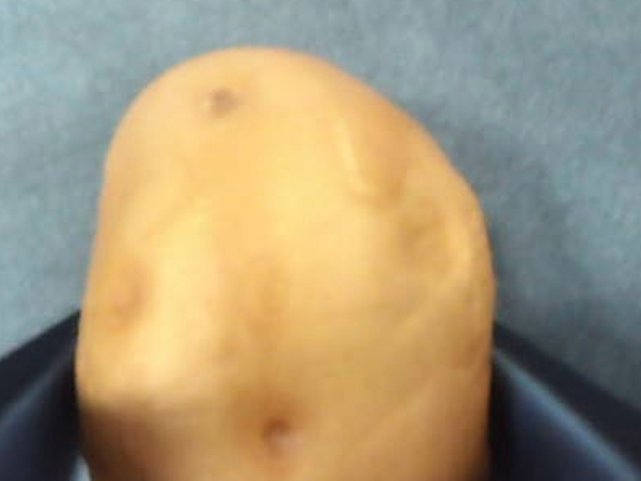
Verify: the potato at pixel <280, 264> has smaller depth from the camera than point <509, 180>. yes
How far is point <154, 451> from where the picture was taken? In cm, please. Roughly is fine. 8
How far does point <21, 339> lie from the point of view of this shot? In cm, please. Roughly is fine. 14
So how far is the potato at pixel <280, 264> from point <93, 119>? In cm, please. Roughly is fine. 8
